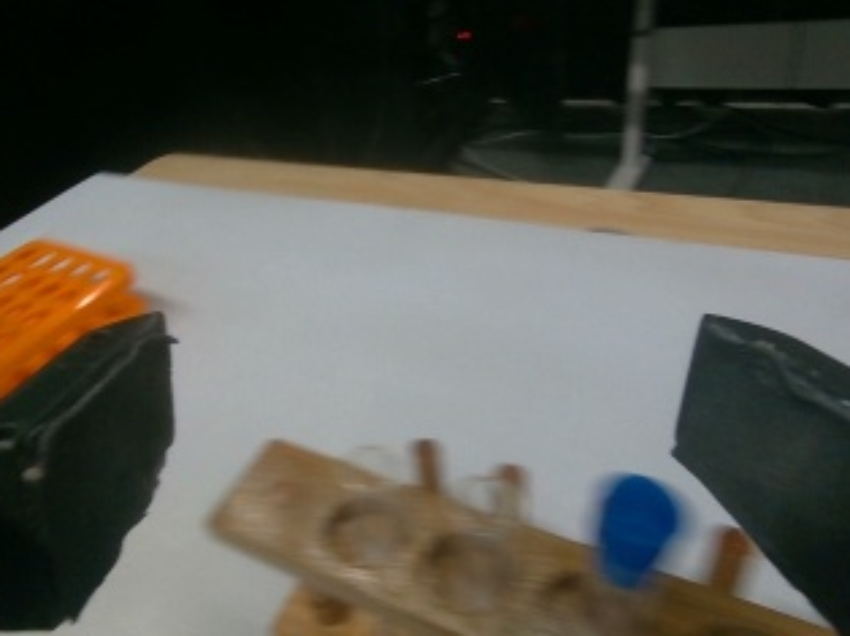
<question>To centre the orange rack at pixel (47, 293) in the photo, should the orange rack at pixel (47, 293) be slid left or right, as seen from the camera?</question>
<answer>Right</answer>
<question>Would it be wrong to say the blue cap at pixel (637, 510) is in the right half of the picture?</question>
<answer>No</answer>
